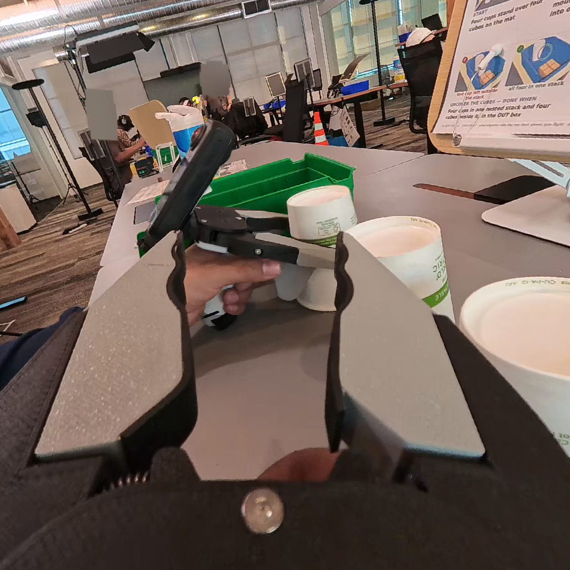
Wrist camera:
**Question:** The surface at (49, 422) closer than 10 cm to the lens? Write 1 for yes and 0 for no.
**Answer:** 1

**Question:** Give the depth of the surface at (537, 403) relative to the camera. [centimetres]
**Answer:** 12.7 cm

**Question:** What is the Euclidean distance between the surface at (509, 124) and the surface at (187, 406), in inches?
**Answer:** 16.2 in

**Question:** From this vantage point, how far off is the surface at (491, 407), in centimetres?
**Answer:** 7.3 cm

